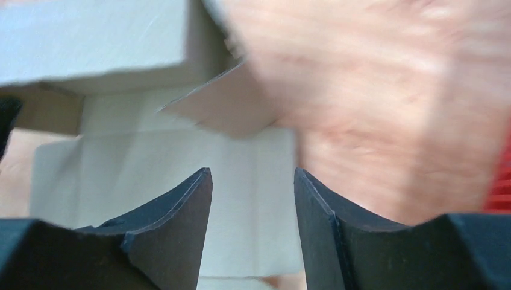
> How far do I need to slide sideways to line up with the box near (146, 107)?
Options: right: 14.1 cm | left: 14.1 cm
left: 14.1 cm
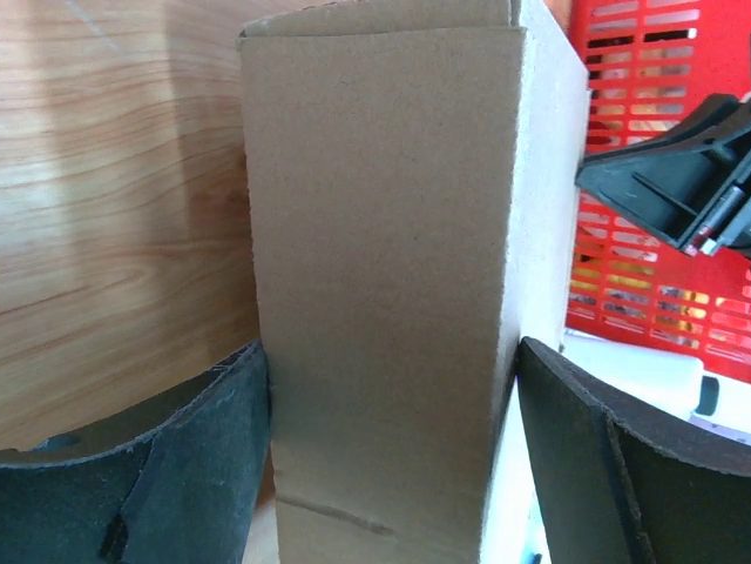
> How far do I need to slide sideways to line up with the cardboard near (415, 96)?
Right: 0.4 cm
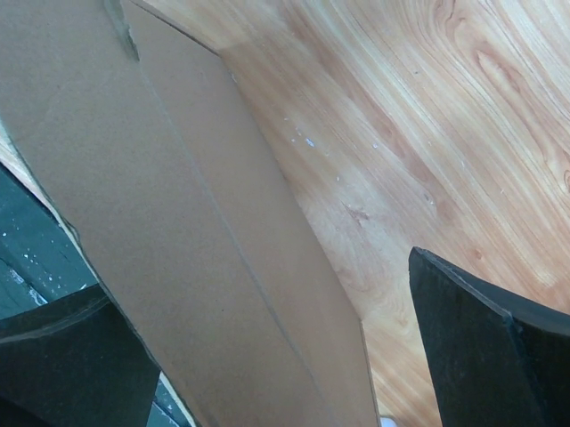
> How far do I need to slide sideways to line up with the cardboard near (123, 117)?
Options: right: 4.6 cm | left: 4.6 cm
left: 4.6 cm
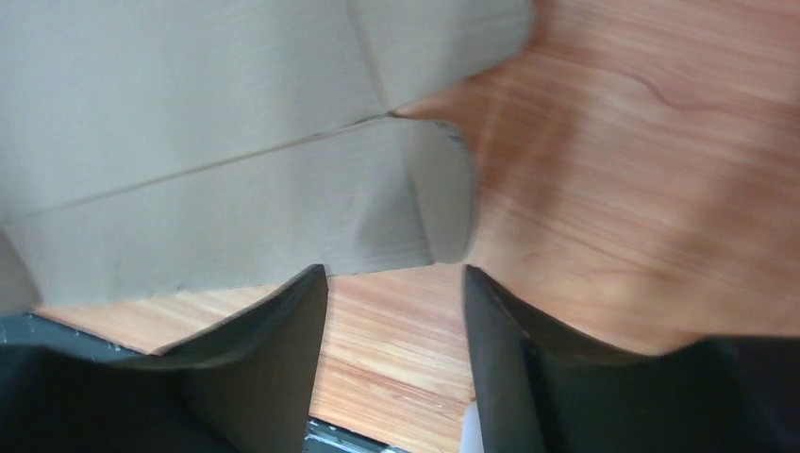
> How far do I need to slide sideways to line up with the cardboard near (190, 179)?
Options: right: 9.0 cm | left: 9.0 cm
left: 9.0 cm
